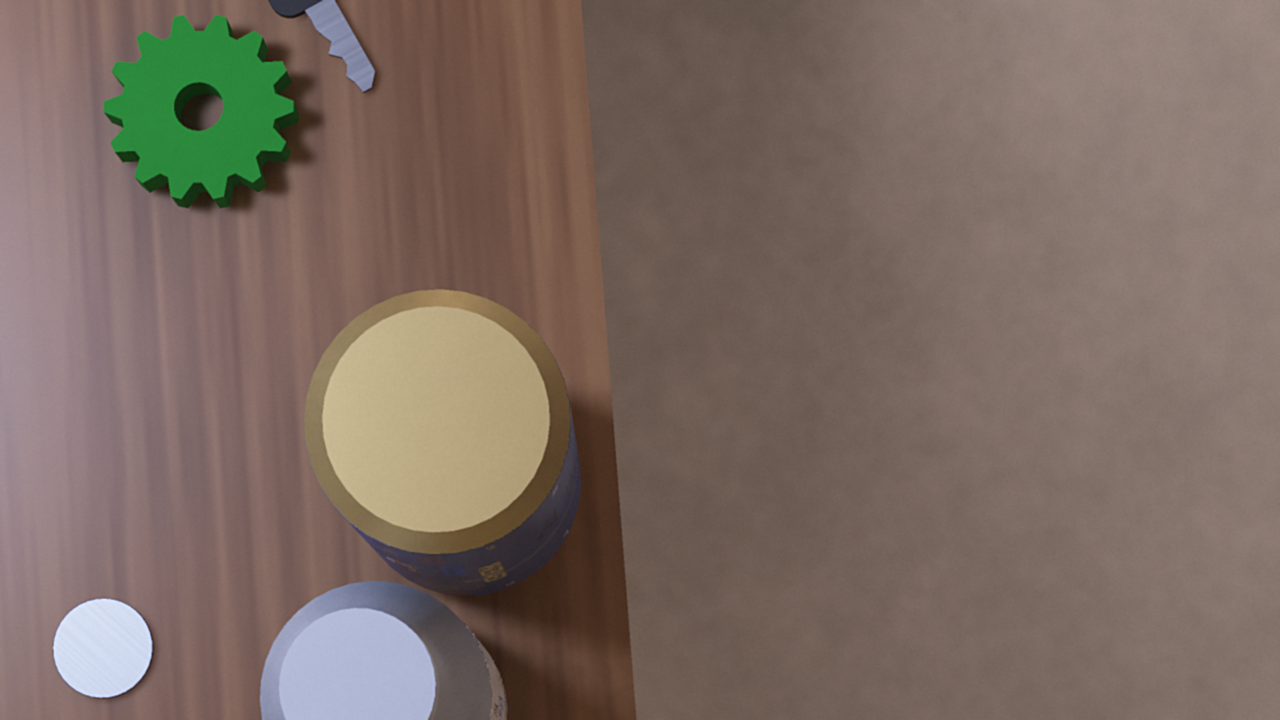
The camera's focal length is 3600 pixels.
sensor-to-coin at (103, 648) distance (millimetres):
837
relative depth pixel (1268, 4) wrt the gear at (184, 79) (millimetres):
842
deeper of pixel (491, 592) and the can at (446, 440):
pixel (491, 592)
